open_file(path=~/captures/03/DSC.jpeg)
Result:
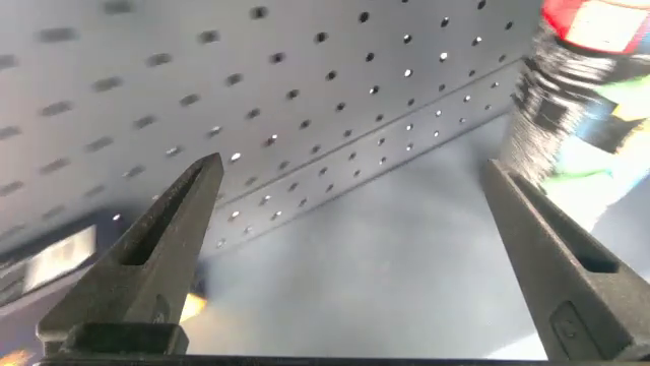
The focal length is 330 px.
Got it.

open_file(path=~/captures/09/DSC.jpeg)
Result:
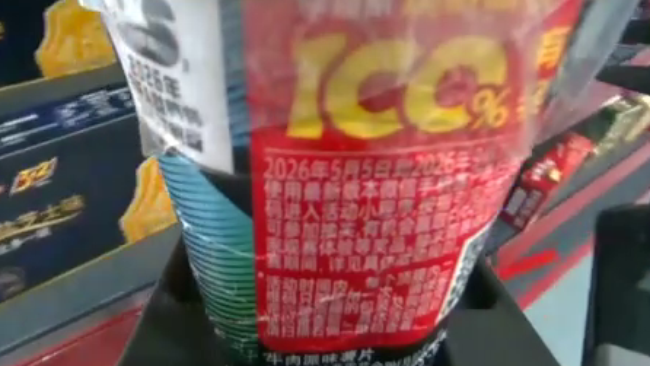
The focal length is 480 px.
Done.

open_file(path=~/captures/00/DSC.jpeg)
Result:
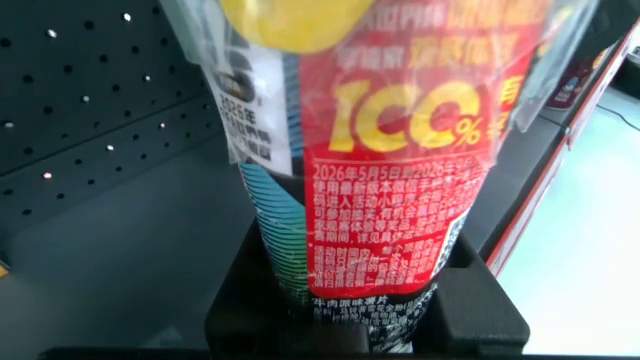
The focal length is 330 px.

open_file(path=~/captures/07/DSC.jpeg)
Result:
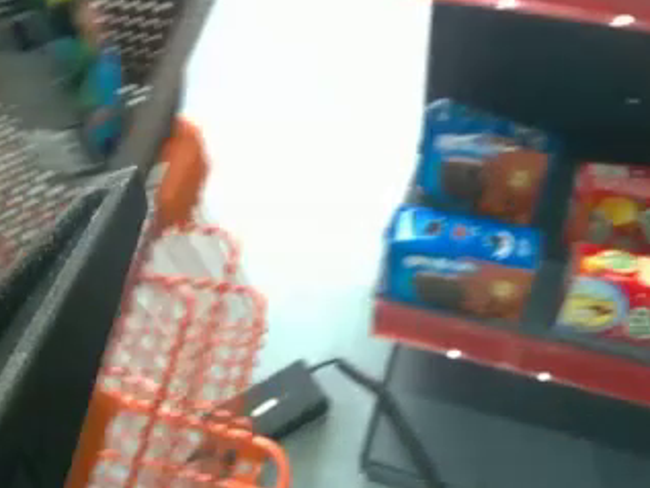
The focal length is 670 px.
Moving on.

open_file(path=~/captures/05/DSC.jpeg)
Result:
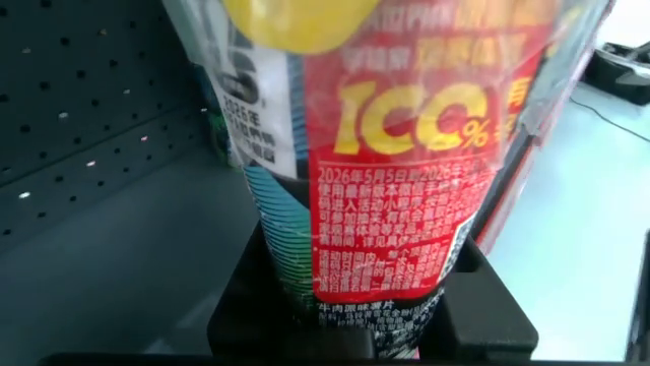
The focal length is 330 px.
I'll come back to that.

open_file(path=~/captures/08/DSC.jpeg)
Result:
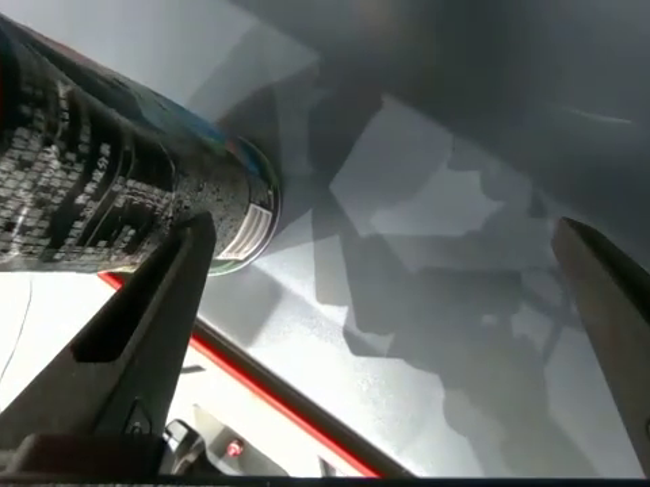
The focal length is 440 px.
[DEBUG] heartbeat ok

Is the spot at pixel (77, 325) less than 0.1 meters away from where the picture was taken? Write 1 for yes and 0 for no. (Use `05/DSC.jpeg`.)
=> 0
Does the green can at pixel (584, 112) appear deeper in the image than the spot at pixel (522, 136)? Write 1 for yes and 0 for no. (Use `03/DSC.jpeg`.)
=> 0
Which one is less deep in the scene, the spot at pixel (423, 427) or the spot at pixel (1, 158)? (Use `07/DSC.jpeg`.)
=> I'd say the spot at pixel (1, 158).
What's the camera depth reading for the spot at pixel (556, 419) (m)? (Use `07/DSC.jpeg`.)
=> The depth is 0.946 meters.
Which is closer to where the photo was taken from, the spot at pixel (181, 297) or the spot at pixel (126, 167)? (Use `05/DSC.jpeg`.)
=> the spot at pixel (181, 297)
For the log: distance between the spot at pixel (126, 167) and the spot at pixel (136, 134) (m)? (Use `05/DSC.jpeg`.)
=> Close to 0.036 meters.
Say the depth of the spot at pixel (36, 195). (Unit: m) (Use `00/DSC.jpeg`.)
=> About 0.262 meters from the camera.
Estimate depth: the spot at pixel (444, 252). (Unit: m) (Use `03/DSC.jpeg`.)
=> Looks like 0.243 meters.
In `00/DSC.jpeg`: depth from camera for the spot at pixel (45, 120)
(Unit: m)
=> Maybe 0.240 meters.
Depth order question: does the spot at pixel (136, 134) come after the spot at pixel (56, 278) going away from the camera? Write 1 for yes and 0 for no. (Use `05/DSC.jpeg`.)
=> 1
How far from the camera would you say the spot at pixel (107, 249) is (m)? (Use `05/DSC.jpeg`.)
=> That's 0.279 meters.
